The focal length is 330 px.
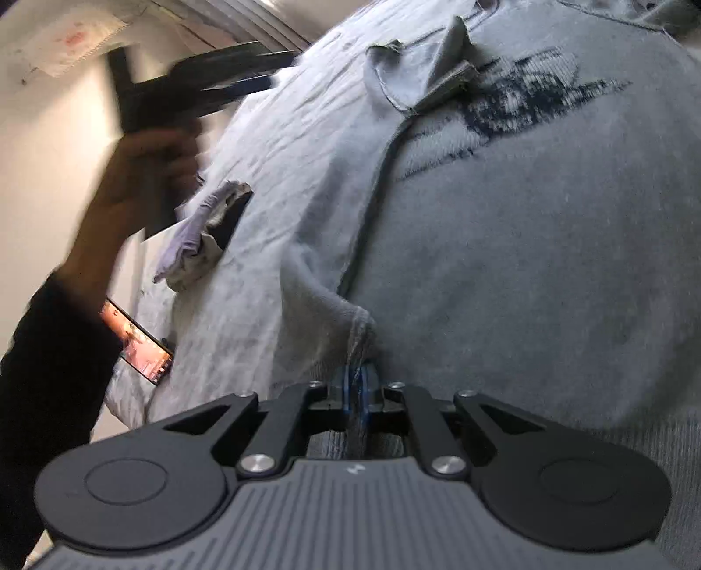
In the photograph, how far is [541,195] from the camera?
0.449 feet

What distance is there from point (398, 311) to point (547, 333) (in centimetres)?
8.0

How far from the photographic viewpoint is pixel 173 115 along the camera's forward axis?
0.221 m

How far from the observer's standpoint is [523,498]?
43 mm

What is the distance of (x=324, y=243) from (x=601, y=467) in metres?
0.210

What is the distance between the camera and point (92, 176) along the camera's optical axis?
1.430 m

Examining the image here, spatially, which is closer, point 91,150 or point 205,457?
point 205,457

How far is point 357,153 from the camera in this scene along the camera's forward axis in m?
0.280

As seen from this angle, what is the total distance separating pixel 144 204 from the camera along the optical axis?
0.808 ft

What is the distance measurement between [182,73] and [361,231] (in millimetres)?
207

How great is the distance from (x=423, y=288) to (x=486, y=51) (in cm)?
26.0

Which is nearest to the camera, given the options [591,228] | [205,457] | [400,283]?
[205,457]

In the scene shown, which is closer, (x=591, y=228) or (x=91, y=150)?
(x=591, y=228)

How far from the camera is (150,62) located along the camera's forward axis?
5.571ft

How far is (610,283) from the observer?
0.322 ft

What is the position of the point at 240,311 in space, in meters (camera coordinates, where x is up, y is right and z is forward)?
(-0.021, -0.119, 0.331)

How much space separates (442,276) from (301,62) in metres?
1.412

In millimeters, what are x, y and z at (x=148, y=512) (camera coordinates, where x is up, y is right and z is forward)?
(-37, -34, 37)

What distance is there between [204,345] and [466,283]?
32.8cm

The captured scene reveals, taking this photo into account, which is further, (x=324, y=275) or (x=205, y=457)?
(x=324, y=275)

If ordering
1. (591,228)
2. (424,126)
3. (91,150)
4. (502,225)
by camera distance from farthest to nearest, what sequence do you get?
(91,150)
(424,126)
(502,225)
(591,228)

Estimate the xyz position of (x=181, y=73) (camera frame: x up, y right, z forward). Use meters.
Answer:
(0.183, -0.145, 0.200)

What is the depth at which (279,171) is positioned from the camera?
1.546 ft
